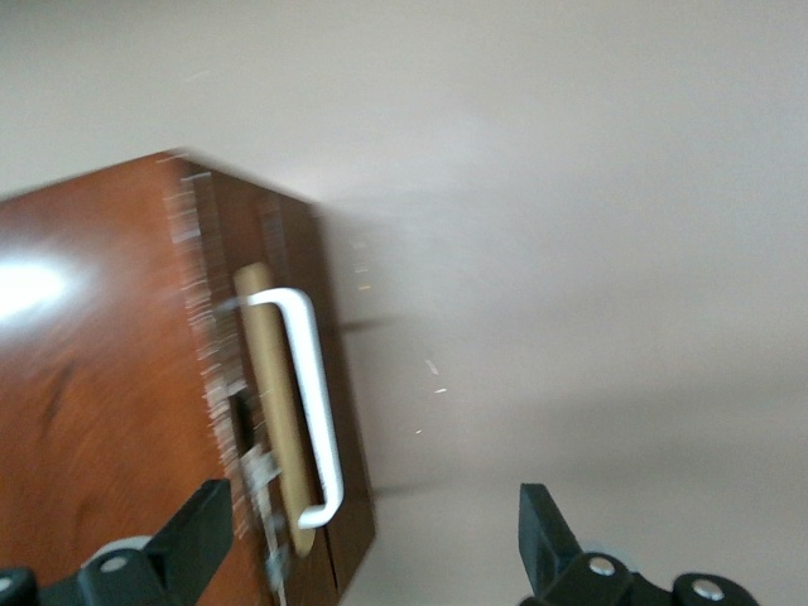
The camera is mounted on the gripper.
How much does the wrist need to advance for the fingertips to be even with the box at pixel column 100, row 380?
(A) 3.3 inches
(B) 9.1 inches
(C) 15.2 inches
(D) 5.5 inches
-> D
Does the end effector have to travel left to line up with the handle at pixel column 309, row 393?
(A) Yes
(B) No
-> A
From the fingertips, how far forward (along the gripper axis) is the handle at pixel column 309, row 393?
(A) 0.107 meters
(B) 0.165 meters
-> B
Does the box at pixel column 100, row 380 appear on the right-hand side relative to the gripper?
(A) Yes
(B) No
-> B
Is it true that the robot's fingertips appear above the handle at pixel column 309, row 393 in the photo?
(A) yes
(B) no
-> B
